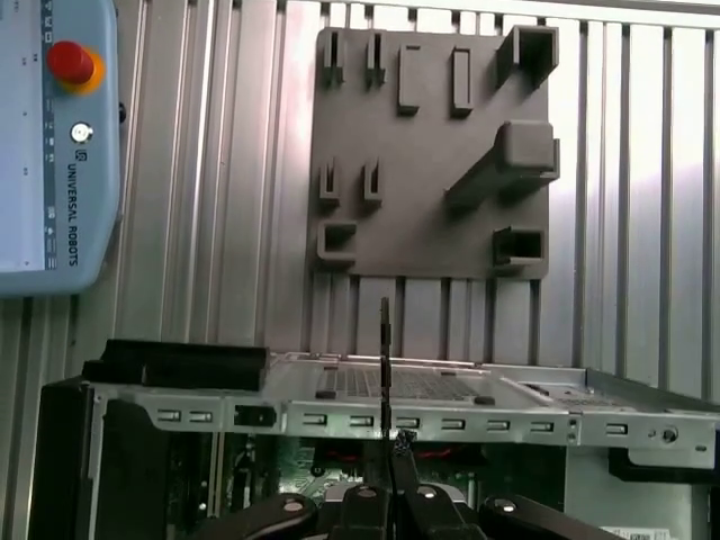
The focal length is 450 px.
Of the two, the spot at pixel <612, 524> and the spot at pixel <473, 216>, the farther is the spot at pixel <473, 216>.
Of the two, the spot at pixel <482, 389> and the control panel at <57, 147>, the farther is the control panel at <57, 147>.
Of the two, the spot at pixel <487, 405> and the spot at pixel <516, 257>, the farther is the spot at pixel <516, 257>.
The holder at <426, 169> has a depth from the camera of 0.39 m.
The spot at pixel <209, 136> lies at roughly 0.39 m from the camera.
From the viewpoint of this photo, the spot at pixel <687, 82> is 0.41 m away.
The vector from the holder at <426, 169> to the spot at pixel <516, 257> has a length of 0.11 m.
